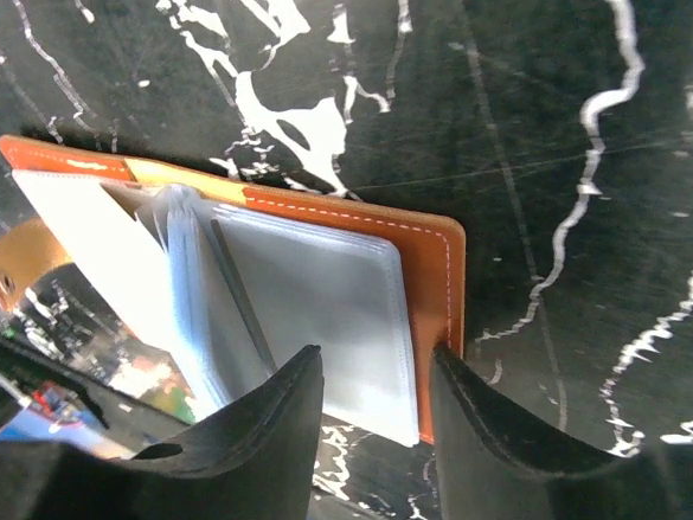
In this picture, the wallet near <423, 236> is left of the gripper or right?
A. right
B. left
A
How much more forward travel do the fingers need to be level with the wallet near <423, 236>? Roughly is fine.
5 millimeters.
